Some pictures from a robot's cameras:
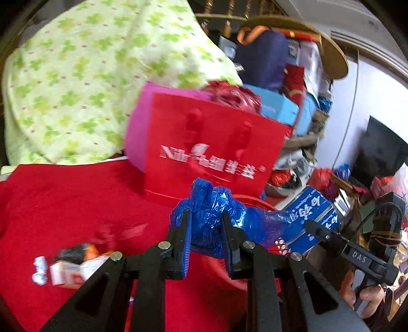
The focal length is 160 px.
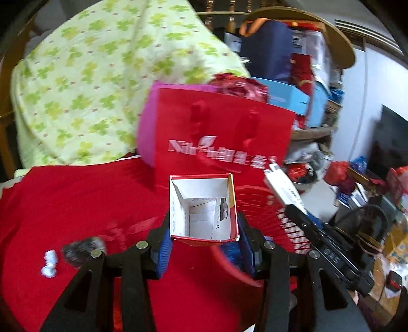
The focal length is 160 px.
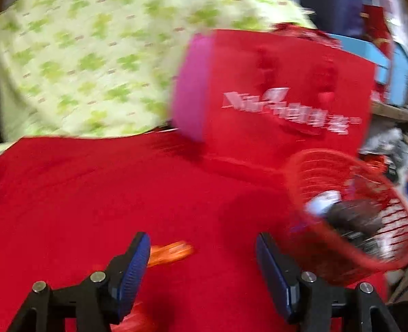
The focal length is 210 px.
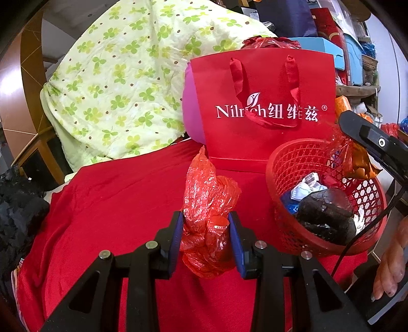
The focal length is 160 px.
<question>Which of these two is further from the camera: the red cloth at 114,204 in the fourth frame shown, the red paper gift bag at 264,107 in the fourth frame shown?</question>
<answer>Of the red cloth at 114,204 in the fourth frame shown and the red paper gift bag at 264,107 in the fourth frame shown, the camera is farther from the red cloth.</answer>
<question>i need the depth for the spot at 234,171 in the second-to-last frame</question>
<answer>The estimated depth of the spot at 234,171 in the second-to-last frame from the camera is 18.9in.</answer>
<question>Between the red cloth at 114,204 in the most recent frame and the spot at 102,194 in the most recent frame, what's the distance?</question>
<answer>A string stretched from the red cloth at 114,204 in the most recent frame to the spot at 102,194 in the most recent frame would measure 5.2in.</answer>
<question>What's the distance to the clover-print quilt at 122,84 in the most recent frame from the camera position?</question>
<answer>The clover-print quilt at 122,84 in the most recent frame appears at a camera distance of 30.4in.</answer>
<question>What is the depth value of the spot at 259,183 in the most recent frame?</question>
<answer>The z-distance from the camera to the spot at 259,183 in the most recent frame is 15.8in.</answer>
